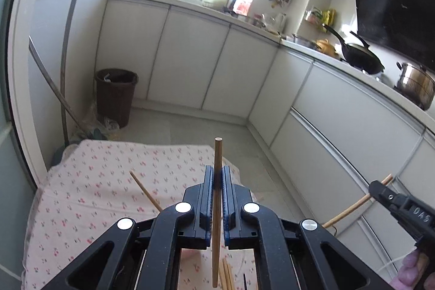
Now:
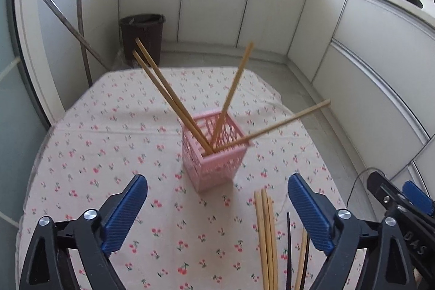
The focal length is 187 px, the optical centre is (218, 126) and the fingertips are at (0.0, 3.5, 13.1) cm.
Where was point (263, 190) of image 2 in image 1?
[224, 259]
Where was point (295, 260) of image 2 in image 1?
out of view
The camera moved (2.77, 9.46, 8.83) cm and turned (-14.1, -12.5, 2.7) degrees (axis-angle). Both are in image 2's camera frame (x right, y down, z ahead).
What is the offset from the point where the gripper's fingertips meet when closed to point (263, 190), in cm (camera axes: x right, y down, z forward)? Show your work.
In image 1: (224, 259)
Lens distortion: too large to triangulate
Estimated depth ≈ 30.1 cm
Right of the camera ≈ 7.7 cm
Down from the camera ≈ 11.0 cm
Offset = (right, down, depth) - fingertips = (7.7, 11.0, 30.1) - (0.0, 3.5, 13.1) = (7.7, 7.5, 17.0) cm
Is that point where the fingertips would close? no
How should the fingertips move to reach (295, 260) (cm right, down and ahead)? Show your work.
In image 1: out of view, so can't triangulate
Estimated depth ≈ 21.8 cm
Right of the camera ≈ 12.1 cm
Down from the camera ≈ 21.0 cm
Offset = (right, down, depth) - fingertips = (12.1, 21.0, 21.8) - (0.0, 3.5, 13.1) = (12.1, 17.5, 8.7) cm
Is that point where the fingertips would close? no
